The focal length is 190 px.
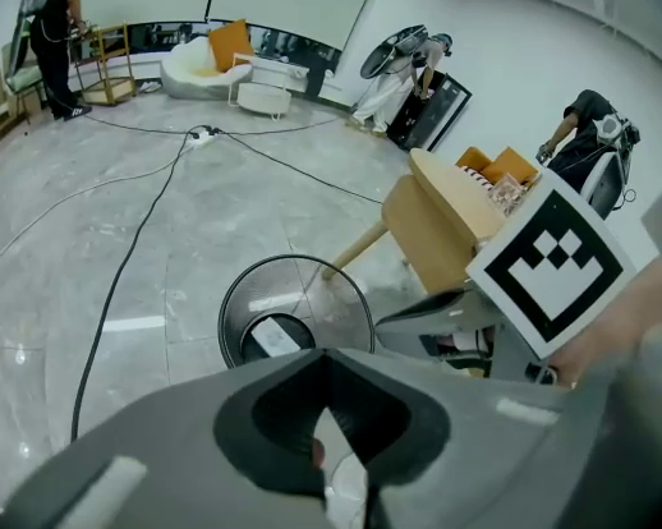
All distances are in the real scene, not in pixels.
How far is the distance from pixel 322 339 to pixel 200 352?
321 millimetres

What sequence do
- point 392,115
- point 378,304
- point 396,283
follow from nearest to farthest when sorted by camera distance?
point 378,304 → point 396,283 → point 392,115

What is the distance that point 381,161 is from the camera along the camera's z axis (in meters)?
1.533

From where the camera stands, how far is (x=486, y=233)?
0.242 meters

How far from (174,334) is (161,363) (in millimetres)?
79

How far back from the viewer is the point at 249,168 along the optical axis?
83.0cm

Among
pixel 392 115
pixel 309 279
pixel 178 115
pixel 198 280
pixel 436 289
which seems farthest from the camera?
pixel 392 115

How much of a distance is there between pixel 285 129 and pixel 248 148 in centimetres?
49.9

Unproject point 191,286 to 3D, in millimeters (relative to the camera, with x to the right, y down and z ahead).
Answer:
(-386, 66, 462)

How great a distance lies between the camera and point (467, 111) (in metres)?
1.615

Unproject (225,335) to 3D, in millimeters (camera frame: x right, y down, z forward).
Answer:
(-131, 91, 217)

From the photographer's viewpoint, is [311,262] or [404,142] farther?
[404,142]

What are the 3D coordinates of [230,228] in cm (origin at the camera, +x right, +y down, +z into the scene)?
(-34.6, -12.4, 61.0)

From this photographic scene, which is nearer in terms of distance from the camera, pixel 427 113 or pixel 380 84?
pixel 380 84

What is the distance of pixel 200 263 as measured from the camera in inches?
19.86

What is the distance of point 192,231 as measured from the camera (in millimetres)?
546

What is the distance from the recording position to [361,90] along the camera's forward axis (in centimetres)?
210.3

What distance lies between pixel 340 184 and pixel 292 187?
306 mm

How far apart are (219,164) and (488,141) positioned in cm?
253.8

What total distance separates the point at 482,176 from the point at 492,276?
1.885 metres

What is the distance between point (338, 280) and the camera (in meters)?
0.349

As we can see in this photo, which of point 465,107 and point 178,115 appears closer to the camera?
point 178,115

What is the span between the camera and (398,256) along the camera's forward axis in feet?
2.817
